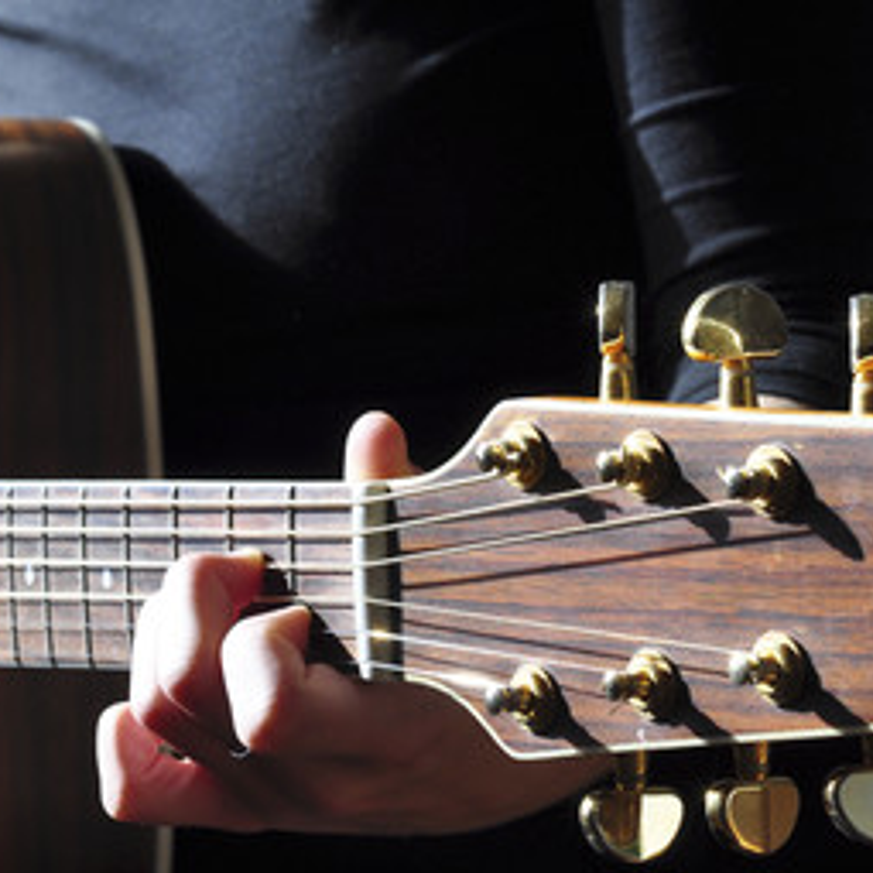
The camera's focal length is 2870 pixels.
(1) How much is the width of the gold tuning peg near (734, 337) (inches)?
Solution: about 1.0 inches
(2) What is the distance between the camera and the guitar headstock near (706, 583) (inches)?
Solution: about 29.1 inches
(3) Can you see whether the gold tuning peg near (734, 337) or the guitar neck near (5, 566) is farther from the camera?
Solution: the guitar neck
